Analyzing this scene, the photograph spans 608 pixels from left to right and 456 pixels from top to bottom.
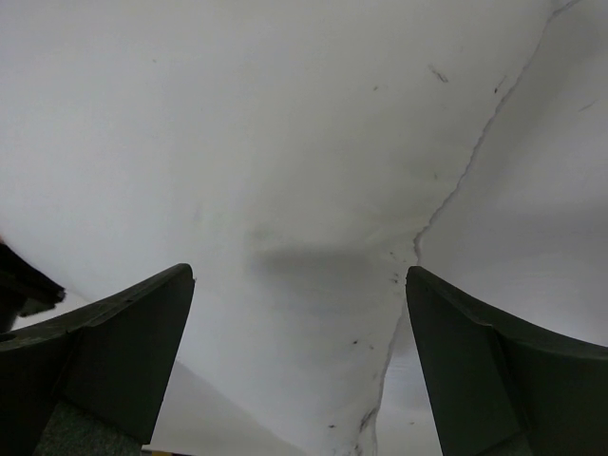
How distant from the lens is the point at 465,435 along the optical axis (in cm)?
9.1

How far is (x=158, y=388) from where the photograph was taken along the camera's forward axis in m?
0.117

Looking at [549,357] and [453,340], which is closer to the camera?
[549,357]

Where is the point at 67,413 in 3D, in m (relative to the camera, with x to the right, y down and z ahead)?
(-0.050, 0.038, 0.075)

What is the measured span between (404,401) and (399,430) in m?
0.030

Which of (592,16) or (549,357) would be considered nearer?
(549,357)

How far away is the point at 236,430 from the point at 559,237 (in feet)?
1.240

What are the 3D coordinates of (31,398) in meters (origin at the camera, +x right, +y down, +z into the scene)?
(-0.050, 0.031, 0.065)

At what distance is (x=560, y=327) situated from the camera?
29.2 cm

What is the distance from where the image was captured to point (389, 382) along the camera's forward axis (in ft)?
1.139

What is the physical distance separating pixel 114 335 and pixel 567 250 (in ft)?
1.032

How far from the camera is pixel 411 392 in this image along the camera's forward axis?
340 millimetres

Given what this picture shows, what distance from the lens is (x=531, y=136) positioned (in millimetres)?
289

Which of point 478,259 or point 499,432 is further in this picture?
point 478,259

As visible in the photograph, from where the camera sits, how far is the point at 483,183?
1.000 feet

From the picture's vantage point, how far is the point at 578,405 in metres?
0.054

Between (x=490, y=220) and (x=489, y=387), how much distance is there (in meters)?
0.253
